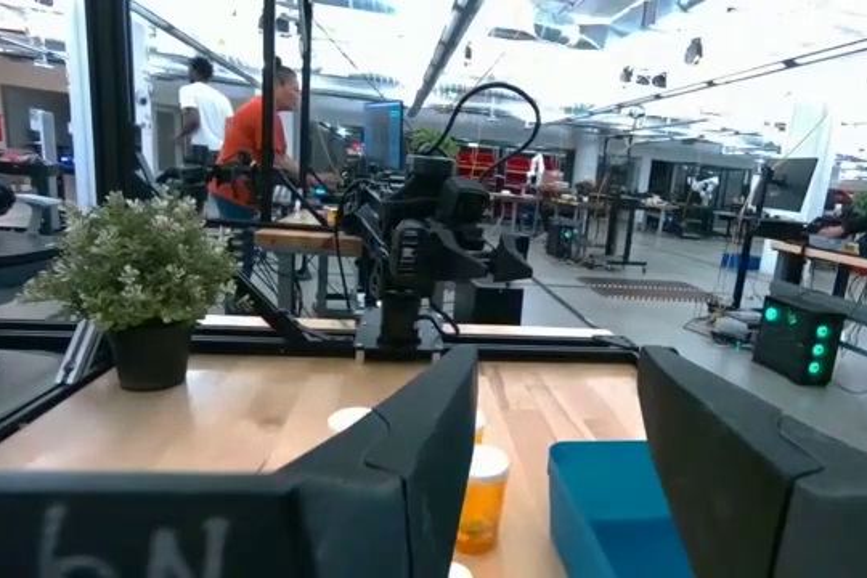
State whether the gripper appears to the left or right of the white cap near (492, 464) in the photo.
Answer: Right
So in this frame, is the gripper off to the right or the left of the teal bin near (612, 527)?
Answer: Left
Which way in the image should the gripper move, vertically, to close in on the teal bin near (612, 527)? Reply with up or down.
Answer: Down
